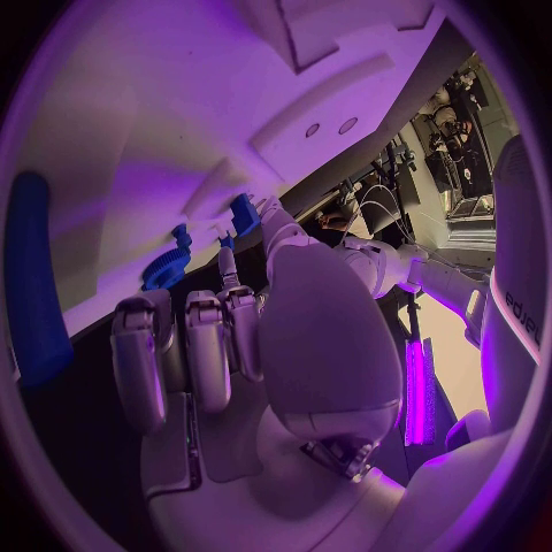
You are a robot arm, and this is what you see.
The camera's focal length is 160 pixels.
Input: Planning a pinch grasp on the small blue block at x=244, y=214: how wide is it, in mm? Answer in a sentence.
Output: The physical width of the small blue block at x=244, y=214 comes out to 24 millimeters.
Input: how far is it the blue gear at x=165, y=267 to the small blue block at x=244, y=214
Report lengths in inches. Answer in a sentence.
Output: The actual distance between the blue gear at x=165, y=267 and the small blue block at x=244, y=214 is close to 3.8 inches.
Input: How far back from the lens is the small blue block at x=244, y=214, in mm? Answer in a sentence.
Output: From the lens, the small blue block at x=244, y=214 is about 133 millimeters away.
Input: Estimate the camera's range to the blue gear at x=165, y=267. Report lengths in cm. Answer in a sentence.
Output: From the viewpoint of this photo, the blue gear at x=165, y=267 is 14.3 centimeters away.
